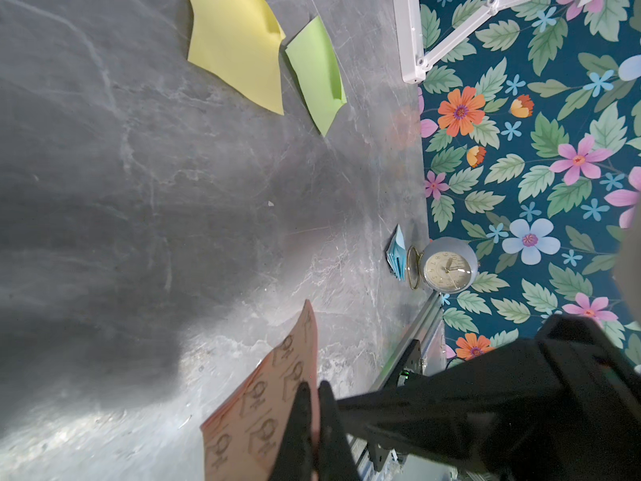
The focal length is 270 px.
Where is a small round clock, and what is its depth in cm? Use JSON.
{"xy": [445, 264], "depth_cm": 44.2}
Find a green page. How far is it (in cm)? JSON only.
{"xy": [309, 51], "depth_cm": 24.3}
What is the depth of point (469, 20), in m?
0.394
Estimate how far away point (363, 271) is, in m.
0.324
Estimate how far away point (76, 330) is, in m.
0.112
